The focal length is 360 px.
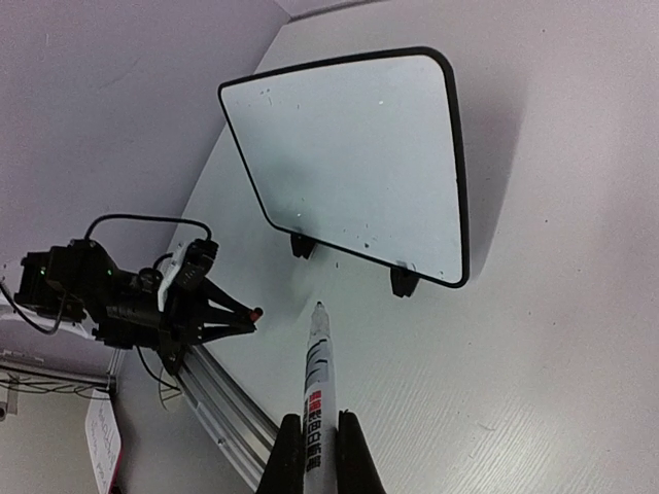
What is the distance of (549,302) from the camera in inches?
10.66

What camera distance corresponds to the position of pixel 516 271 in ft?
0.98

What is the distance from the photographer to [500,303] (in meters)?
0.30

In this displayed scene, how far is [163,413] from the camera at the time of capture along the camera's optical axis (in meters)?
0.59

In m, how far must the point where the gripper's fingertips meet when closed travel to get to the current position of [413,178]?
0.22

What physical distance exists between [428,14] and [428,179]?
1.275 feet

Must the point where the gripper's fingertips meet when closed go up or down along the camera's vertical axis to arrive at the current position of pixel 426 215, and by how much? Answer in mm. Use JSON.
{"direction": "up", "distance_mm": 78}

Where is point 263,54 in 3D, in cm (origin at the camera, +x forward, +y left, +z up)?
(80.2, 14.9, 49.3)

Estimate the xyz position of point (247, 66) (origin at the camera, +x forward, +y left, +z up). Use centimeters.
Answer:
(79.0, 18.4, 45.1)

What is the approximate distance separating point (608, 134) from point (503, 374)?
0.853 ft

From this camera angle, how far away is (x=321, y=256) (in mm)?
462

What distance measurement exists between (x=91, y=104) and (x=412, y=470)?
812mm

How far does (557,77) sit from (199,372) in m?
0.67

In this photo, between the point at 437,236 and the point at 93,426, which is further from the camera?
the point at 93,426

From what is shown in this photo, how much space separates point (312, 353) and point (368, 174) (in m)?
0.22

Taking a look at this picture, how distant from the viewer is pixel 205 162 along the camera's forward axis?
798 mm

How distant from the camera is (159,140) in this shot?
2.320 ft

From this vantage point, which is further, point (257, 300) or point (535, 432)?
point (257, 300)

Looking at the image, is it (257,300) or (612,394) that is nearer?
(612,394)

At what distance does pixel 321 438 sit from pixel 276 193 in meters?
0.38

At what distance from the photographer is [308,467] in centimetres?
7.5

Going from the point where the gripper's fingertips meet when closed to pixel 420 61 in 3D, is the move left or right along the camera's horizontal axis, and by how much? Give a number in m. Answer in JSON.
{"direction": "right", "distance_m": 0.063}

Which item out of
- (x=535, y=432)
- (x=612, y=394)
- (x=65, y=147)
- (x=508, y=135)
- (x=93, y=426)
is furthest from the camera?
(x=93, y=426)

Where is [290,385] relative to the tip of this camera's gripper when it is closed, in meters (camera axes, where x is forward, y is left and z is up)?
(0.336, 0.042, -0.125)

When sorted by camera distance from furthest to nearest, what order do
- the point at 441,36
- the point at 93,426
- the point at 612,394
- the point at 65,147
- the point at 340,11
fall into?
1. the point at 93,426
2. the point at 340,11
3. the point at 65,147
4. the point at 441,36
5. the point at 612,394

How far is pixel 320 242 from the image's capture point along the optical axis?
43.5 cm

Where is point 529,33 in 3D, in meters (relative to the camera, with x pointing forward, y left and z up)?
(0.346, -0.268, 0.277)
